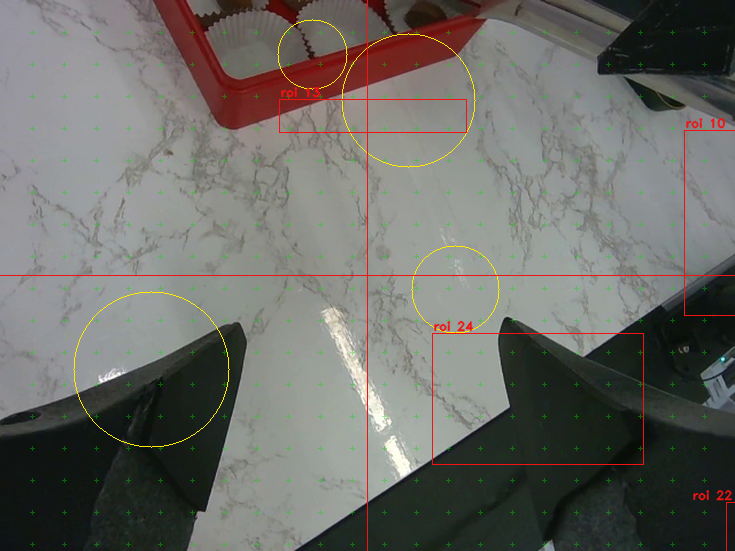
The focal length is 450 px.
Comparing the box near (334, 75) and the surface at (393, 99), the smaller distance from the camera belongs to the box near (334, 75).
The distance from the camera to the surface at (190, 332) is 311mm.
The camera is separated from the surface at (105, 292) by 297mm.
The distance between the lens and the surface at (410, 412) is 359mm.
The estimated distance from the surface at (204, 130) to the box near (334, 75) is 106mm.
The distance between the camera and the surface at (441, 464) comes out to 360mm.
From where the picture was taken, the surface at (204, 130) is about 336mm away.
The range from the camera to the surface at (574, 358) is 107mm.
